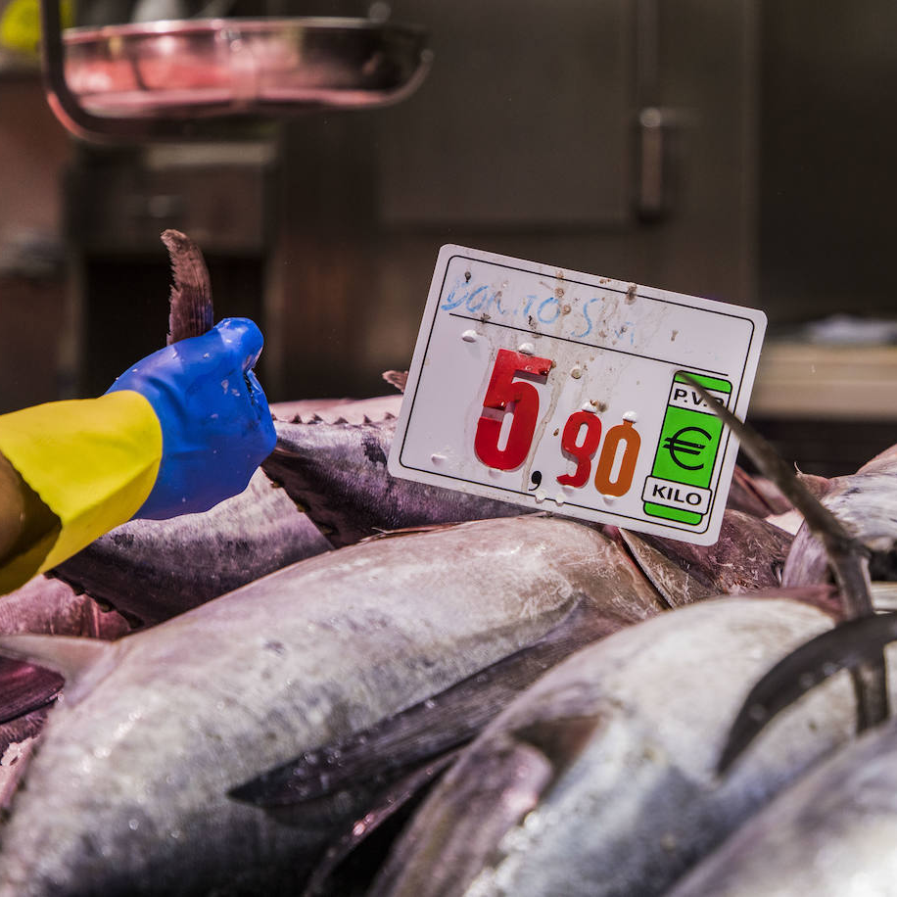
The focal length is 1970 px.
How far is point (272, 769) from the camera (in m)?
0.78
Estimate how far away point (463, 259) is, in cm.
92.9
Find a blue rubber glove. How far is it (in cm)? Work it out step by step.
Position in the image: (204, 417)
Edge pixels: (190, 511), (222, 320)
Size in the image = sqrt((222 - 190)^2 + (511 - 320)^2) = 194 px
True size: about 9.4 cm
Depth = focal length * true size / size in the image = 1970 * 9.4 / 194 = 95.5 cm
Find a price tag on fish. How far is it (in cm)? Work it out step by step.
Position in the image: (575, 395)
Edge pixels: (413, 359), (741, 416)
Size in the image = sqrt((741 - 413)^2 + (416 - 359)^2) = 333 px
True size: about 15.6 cm
Depth = focal length * true size / size in the image = 1970 * 15.6 / 333 = 92.3 cm
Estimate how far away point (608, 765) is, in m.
0.72
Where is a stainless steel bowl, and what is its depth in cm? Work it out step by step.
Position in the image: (239, 65)
Edge pixels: (64, 70), (419, 62)
Size in the image = sqrt((419 - 64)^2 + (70 - 62)^2) = 355 px
True size: about 25.7 cm
Depth = focal length * true size / size in the image = 1970 * 25.7 / 355 = 142.6 cm
